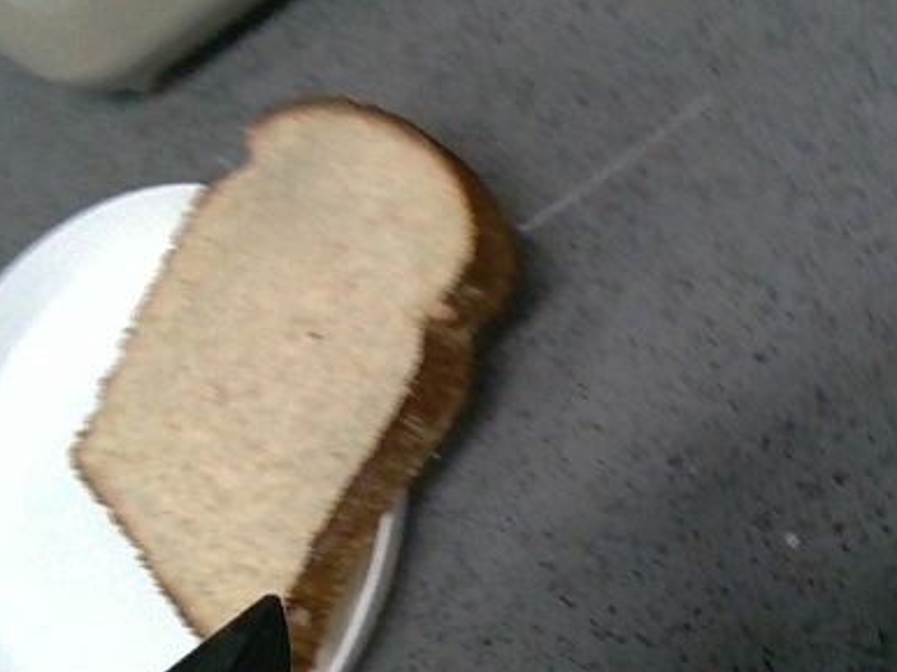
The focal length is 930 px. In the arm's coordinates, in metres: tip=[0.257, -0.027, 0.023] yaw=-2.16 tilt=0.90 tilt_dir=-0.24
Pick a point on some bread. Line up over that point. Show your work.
Bread: at (284, 389)
Going straight down, the gripper lands at: (811, 662)
Offset right in the image ~ -0.119 m
Offset up in the image ~ 0.065 m
Image right, in the arm's axes = (cos(yaw), sin(yaw)) = (cos(-2.16), sin(-2.16)) = (-0.556, -0.831)
Image up, in the arm's axes = (-sin(yaw), cos(yaw)) = (0.831, -0.556)
Move = offset right * image right + offset up * image up = -0.119 * (-0.556, -0.831) + 0.065 * (0.831, -0.556) = (0.120, 0.063) m
Target = tip + move = (0.257, -0.027) + (0.120, 0.063) = (0.377, 0.036) m
Distance to move = sqrt(0.120**2 + 0.063**2) = 0.136 m
Lined up already (within 0.02 m)? 0.136 >= 0.02, so no
